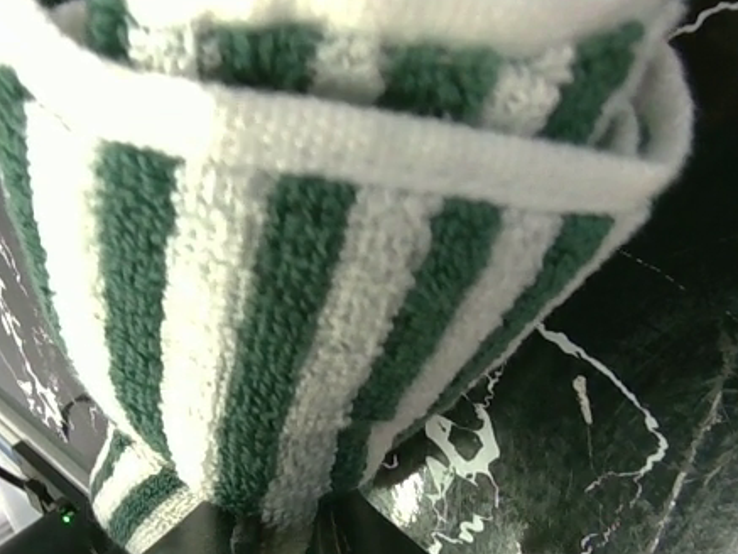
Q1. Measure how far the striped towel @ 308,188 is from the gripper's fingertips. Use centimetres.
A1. 9.3 centimetres

